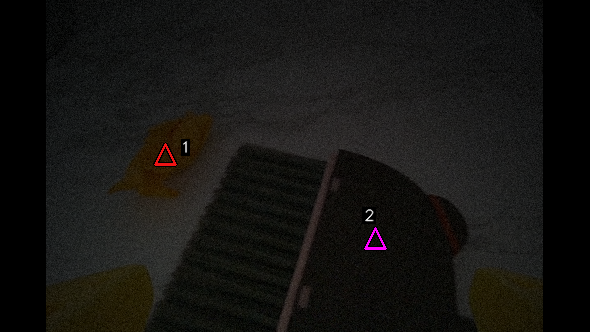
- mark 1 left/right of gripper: Left.
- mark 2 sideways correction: 1 inch to the right.
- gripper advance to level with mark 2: 2 inches.
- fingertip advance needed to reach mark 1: 3 inches.
